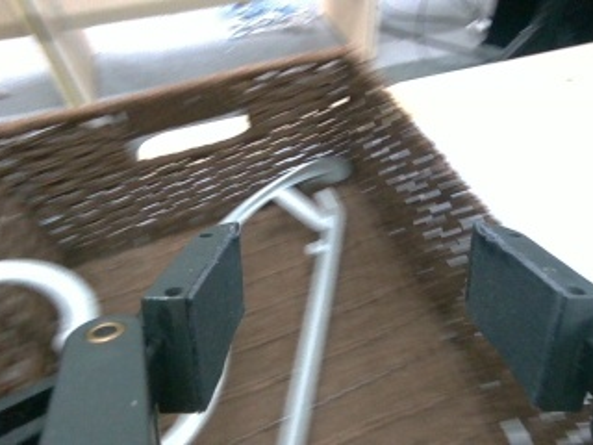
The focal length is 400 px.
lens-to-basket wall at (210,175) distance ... 32.7 cm
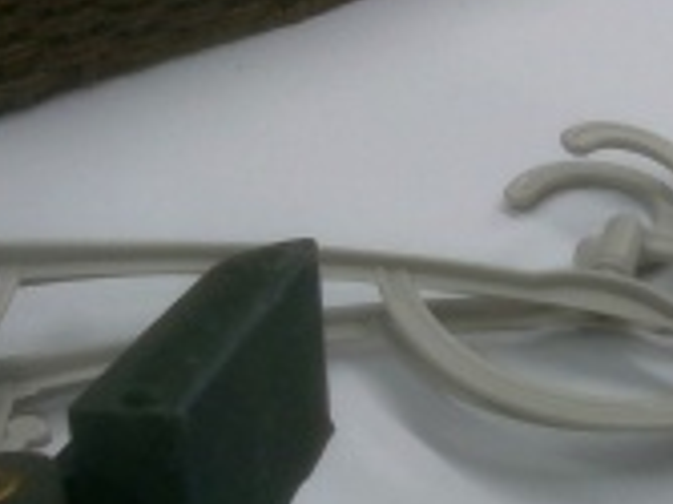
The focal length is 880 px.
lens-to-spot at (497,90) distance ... 37.3 cm
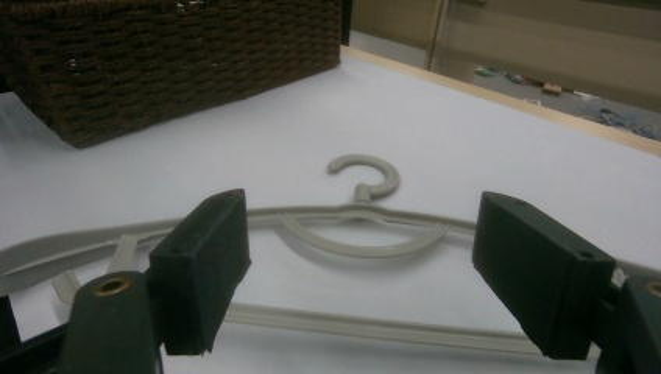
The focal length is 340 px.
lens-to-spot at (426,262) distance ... 23.0 cm
